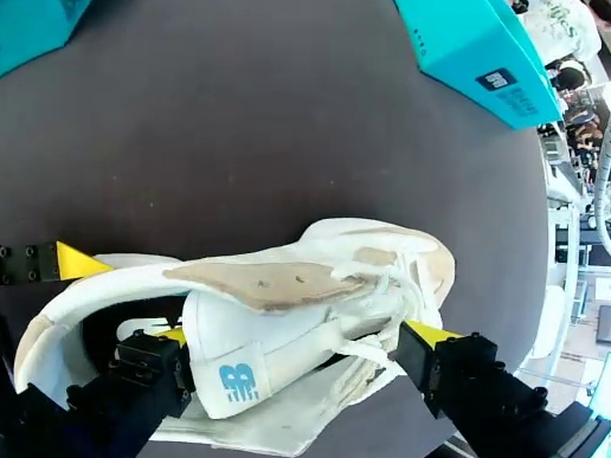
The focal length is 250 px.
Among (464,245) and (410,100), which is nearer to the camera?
(410,100)

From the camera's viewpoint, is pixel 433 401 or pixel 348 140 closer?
pixel 433 401

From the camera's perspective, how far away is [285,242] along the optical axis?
0.606 ft

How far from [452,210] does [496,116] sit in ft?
0.918

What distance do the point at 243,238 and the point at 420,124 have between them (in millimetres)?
227

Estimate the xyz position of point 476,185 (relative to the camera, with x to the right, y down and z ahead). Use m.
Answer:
(0.242, -0.063, 0.290)

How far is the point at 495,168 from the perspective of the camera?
0.320m

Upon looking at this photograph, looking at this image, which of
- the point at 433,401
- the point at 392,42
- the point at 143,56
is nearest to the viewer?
the point at 433,401

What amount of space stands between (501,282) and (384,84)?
1.222 feet

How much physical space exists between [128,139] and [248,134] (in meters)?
0.092

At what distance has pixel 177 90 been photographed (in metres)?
0.151

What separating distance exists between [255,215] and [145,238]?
81 mm

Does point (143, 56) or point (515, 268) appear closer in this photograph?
point (143, 56)

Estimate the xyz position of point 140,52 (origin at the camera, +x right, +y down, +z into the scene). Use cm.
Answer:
(-13.9, -14.9, 13.5)

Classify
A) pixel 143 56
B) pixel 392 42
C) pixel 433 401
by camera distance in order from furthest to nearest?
1. pixel 392 42
2. pixel 143 56
3. pixel 433 401

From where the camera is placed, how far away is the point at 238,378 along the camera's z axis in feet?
0.290

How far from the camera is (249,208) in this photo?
175 mm

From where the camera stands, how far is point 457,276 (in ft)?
0.881

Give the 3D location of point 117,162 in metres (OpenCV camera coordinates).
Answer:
(-0.134, -0.048, 0.136)

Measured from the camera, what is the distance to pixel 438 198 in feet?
0.828

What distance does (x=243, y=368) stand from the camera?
0.091m

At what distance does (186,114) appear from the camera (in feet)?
0.510

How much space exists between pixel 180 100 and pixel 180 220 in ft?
0.302
